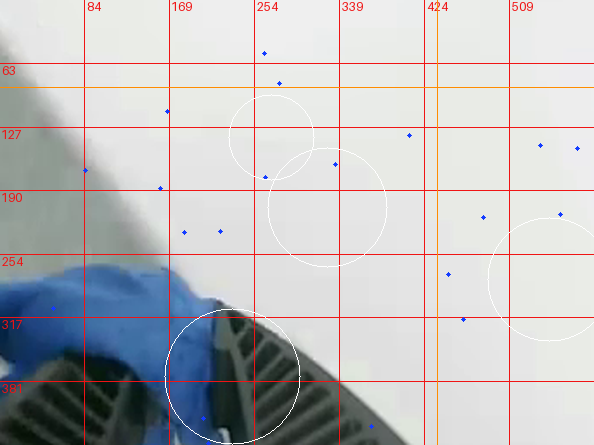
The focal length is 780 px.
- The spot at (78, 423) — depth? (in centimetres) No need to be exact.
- 10 centimetres
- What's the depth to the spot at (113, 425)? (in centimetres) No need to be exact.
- 10 centimetres
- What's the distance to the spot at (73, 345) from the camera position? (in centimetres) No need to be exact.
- 12 centimetres
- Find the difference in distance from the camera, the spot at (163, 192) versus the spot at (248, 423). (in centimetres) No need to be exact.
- 46 centimetres
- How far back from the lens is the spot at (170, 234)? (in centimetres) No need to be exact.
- 57 centimetres
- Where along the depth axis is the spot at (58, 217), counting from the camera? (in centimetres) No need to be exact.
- 51 centimetres
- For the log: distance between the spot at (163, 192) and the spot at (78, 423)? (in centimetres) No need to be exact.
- 47 centimetres
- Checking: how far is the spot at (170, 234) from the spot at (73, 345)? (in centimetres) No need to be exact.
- 46 centimetres
